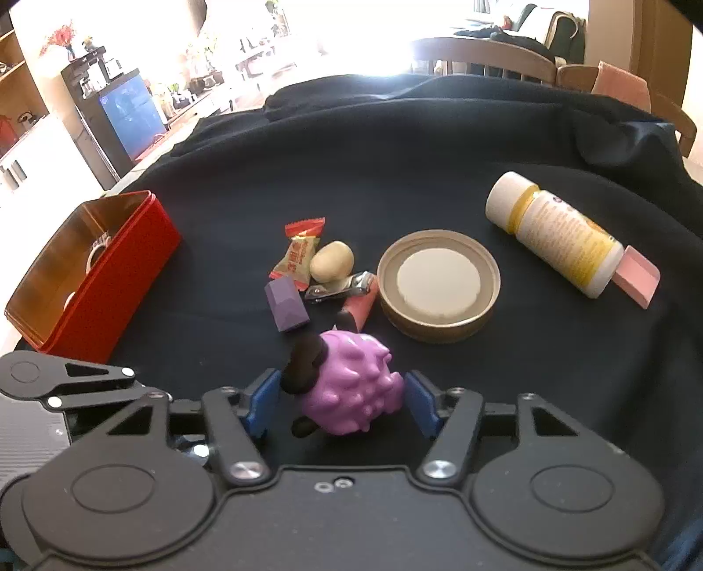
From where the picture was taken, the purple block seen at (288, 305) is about 0.212 m away.
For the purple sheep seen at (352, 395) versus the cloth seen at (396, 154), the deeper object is the cloth.
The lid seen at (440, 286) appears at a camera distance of 0.193 m.
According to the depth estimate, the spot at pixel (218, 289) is 0.252 m from the camera.
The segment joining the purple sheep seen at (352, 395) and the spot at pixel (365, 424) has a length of 0.017 m.
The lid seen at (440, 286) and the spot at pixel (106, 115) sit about 2.299 m from each other.
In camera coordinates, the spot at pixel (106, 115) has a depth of 1.394 m.
